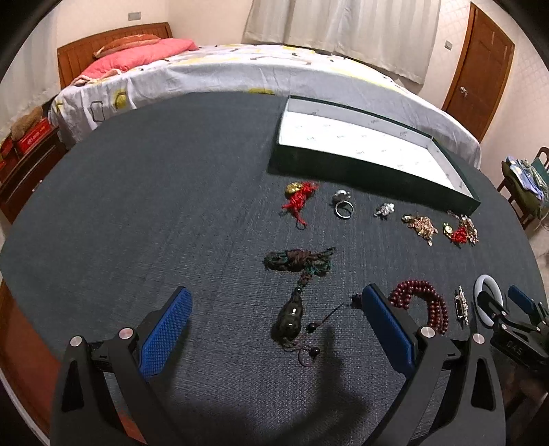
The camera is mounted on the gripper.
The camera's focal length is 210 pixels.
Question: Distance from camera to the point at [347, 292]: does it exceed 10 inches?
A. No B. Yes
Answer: A

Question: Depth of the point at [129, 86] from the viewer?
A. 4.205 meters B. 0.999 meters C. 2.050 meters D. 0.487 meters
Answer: D

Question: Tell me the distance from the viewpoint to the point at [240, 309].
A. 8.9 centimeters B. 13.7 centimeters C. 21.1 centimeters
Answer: B

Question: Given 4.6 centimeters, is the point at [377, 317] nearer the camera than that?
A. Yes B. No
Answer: B

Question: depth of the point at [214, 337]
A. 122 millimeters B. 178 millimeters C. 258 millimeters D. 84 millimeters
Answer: A

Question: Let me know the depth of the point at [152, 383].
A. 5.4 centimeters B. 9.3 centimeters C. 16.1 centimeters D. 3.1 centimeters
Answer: B

